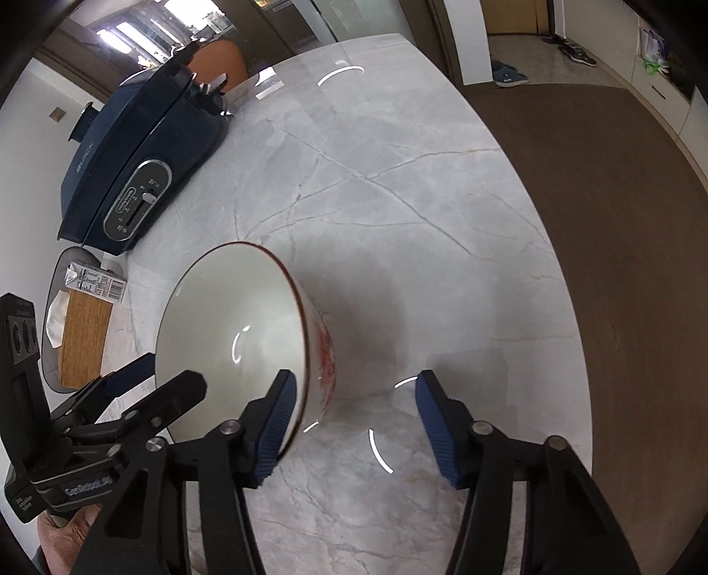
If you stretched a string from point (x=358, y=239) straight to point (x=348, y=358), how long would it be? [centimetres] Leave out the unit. 8.1
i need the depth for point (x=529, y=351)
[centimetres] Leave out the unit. 12.3
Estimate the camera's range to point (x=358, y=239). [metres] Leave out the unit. 0.184
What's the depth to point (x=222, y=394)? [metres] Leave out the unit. 0.159
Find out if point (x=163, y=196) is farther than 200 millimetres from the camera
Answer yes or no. yes
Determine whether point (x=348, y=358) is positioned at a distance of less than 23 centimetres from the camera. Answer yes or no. yes
